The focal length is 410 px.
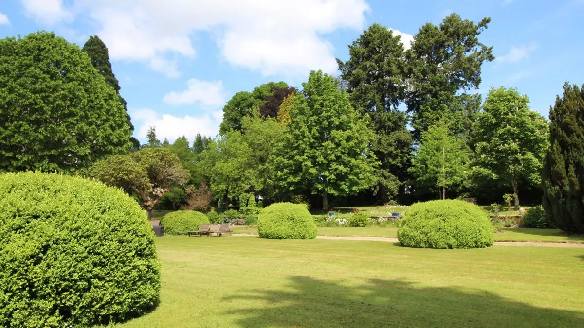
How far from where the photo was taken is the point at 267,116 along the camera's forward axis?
53.0 meters

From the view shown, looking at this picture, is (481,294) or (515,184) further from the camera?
(515,184)

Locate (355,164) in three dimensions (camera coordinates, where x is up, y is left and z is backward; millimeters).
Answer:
(-46, -6021, -38281)

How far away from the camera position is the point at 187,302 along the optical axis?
6.46 m

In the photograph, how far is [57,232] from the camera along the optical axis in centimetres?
505

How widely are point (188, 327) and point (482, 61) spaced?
175ft

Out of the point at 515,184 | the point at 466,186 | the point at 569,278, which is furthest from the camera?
the point at 466,186

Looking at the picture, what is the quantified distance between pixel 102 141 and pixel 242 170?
16.9 metres

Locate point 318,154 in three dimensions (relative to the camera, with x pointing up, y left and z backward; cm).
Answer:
(86, -242, -3778)

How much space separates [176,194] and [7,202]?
2005 inches

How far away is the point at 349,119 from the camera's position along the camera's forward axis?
132 feet

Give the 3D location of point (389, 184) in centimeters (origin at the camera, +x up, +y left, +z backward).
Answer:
(-229, -1089, -4562)

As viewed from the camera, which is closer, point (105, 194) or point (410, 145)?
point (105, 194)

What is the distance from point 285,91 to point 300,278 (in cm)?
4988

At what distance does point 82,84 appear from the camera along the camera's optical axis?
28.6 meters

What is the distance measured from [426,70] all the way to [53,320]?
4857 cm

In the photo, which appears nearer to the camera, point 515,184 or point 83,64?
point 83,64

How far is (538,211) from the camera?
22.9 metres

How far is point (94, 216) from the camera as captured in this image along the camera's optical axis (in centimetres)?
540

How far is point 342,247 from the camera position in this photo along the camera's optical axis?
1502cm

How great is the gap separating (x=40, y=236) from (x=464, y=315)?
5.59 m

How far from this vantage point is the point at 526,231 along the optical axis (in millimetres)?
20391

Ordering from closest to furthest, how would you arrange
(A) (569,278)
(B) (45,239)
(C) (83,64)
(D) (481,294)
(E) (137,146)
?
(B) (45,239), (D) (481,294), (A) (569,278), (C) (83,64), (E) (137,146)
